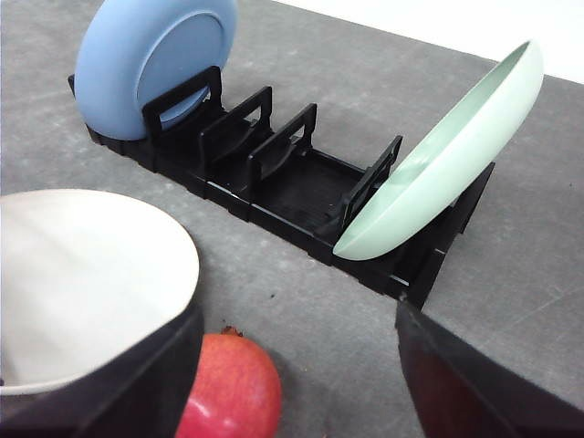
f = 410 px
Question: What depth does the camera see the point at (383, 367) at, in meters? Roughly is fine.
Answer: About 0.30 m from the camera.

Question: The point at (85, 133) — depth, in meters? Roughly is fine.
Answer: It's about 0.48 m away.

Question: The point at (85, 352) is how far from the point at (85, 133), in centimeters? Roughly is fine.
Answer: I get 28 cm.

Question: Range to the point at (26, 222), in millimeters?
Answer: About 362 mm.

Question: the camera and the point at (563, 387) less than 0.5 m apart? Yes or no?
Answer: Yes

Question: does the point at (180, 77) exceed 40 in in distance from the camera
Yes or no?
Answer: No

